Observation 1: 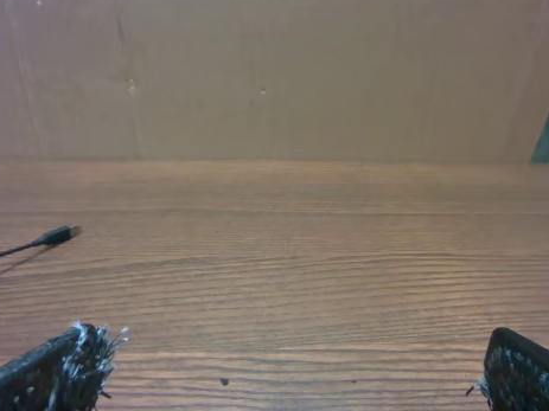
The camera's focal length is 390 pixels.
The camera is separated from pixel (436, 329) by 325 millimetres.
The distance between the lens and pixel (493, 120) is 611 millimetres.
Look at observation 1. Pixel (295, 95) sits 585 millimetres from the camera.
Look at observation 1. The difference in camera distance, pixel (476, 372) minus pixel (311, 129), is -326 millimetres.
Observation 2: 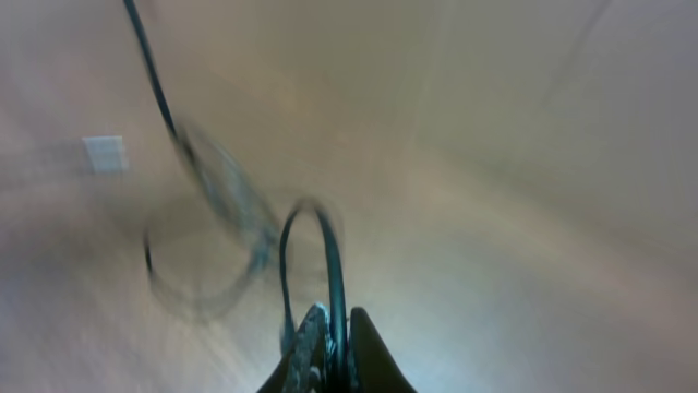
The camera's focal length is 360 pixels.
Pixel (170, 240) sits 499 millimetres from the camera.
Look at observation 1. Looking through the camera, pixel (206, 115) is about 598 millimetres away.
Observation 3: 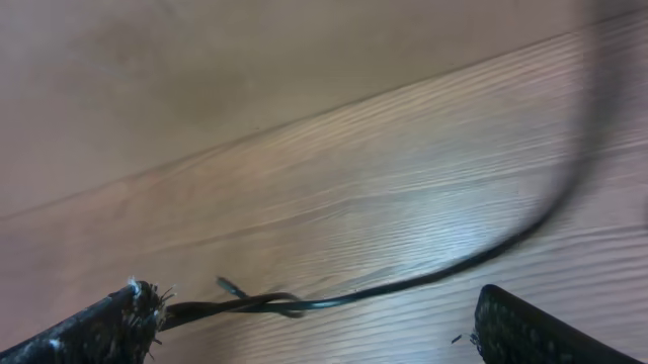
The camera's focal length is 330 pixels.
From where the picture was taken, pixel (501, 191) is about 406 millimetres away.
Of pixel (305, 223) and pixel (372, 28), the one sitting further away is pixel (305, 223).
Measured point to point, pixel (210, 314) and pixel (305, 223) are 209 millimetres apart.
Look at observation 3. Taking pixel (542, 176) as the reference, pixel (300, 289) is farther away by 74 millimetres.
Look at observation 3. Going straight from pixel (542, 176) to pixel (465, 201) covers 93 millimetres.
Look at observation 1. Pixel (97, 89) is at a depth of 577 millimetres.
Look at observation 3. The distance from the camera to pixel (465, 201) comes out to 419 millimetres.
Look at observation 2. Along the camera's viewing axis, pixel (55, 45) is 754 millimetres out.
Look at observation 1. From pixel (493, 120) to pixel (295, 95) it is 332 millimetres.
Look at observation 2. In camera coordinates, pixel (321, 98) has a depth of 620 millimetres.
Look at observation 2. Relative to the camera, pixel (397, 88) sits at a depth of 502 millimetres.
